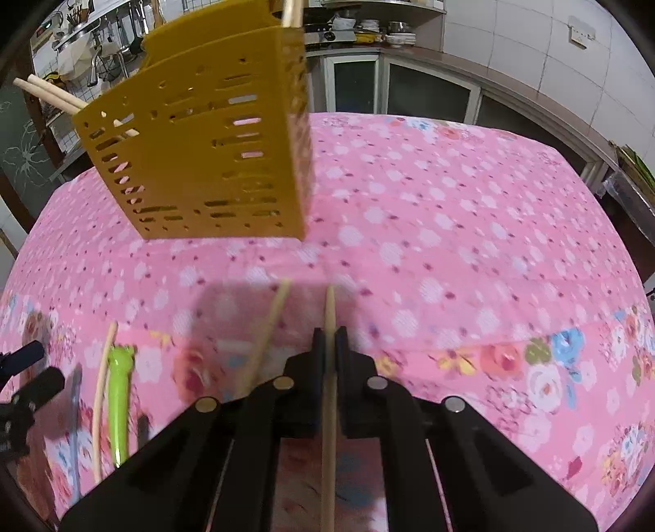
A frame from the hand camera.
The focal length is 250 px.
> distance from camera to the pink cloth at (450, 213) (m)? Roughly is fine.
0.18 m from the camera.
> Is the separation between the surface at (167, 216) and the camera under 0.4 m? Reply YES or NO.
YES
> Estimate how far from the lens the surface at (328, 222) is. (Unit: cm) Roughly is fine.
Maybe 17 cm.
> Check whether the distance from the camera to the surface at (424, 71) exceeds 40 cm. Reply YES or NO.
YES
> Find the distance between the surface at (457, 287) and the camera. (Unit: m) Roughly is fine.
Its depth is about 0.14 m.
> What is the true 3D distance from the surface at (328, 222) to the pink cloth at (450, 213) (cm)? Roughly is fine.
My estimate is 10 cm.
